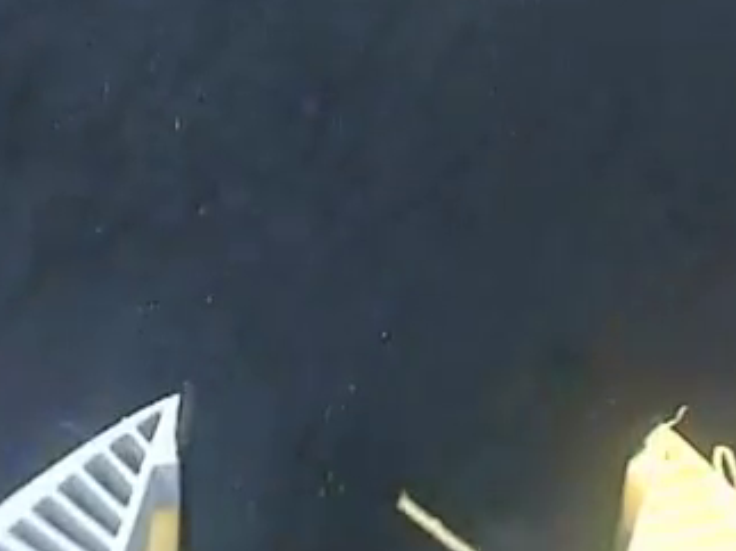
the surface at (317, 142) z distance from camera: 21.8 cm.
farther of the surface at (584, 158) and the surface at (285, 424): The surface at (584, 158).
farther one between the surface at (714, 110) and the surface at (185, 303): The surface at (714, 110).
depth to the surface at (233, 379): 20.0 cm.
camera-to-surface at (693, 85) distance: 24.7 cm.
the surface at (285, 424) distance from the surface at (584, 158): 9.1 cm.
